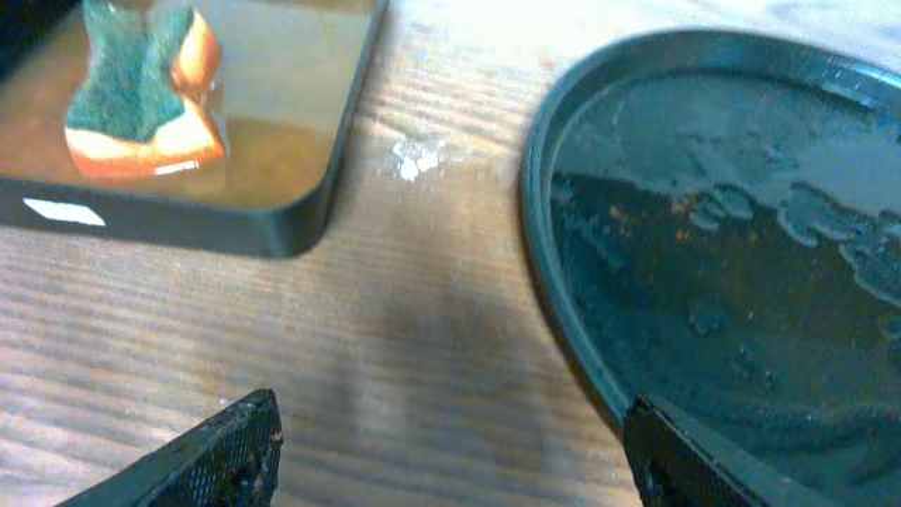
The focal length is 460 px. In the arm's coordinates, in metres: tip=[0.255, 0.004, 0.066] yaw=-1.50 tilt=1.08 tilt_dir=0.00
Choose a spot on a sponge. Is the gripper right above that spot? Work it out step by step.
Sponge: pixel (142, 133)
Spot straight below the gripper: (419, 478)
Error right in the picture ≈ -0.127 m
Error up in the picture ≈ 0.124 m
Picture right, in the arm's axes = (cos(yaw), sin(yaw)) = (cos(-1.50), sin(-1.50)) = (0.071, -0.997)
Picture up, in the arm's axes = (-sin(yaw), cos(yaw)) = (0.997, 0.071)
Move = error right × picture right + error up × picture up = -0.127 × (0.071, -0.997) + 0.124 × (0.997, 0.071) = (0.115, 0.135) m
Goal = tip + move = (0.255, 0.004) + (0.115, 0.135) = (0.370, 0.139) m
Distance to move = √(0.115² + 0.135²) = 0.177 m
Lined up (within 0.02 m)? 0.177 ≥ 0.02, so no
